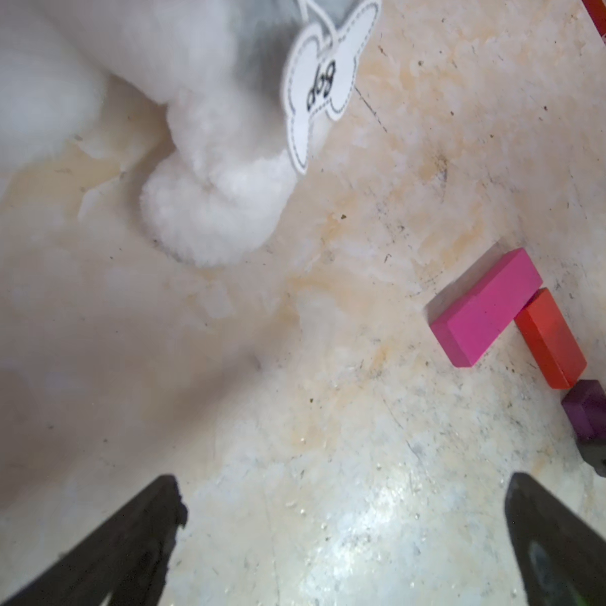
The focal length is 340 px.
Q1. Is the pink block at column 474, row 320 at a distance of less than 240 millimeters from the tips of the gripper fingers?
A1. yes

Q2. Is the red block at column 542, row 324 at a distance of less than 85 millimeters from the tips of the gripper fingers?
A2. no

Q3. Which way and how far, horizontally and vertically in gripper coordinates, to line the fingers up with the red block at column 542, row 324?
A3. right 137 millimeters, then down 29 millimeters

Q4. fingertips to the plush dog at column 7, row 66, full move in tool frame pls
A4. left 108 millimeters, then up 102 millimeters, then forward 69 millimeters

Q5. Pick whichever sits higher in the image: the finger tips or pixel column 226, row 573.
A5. the finger tips

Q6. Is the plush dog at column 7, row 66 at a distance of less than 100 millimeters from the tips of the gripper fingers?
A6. no

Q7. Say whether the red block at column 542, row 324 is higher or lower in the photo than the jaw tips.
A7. higher

